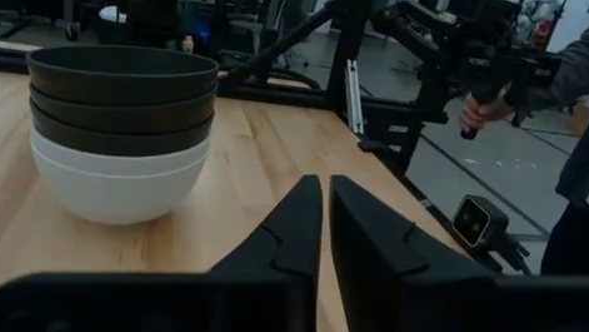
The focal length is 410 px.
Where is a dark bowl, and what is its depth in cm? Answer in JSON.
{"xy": [145, 119], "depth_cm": 29.3}
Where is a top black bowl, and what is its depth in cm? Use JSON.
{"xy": [84, 74], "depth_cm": 26.9}
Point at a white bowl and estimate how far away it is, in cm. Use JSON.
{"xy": [111, 199], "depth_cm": 31.1}
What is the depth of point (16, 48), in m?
0.74
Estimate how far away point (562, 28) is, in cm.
486.0
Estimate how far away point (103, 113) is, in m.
0.28
